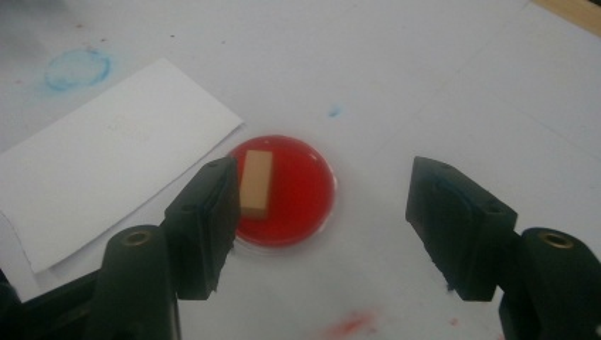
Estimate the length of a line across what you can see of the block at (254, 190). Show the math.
True size ≈ 3.8 cm
Opposite edges: (252, 217), (258, 151)
Apparent size = sqrt((258 - 252)^2 + (217 - 151)^2) = 66 px
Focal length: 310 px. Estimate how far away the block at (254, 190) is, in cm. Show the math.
Distance = focal length * true size / apparent size = 310 * 3.8 / 66 = 17.8 cm
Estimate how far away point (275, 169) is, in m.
0.201
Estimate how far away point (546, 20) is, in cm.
31.5
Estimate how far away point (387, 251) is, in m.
0.194
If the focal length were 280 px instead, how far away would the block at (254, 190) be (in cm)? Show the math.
Distance = focal length * true size / apparent size = 280 * 3.8 / 66 = 16.1 cm
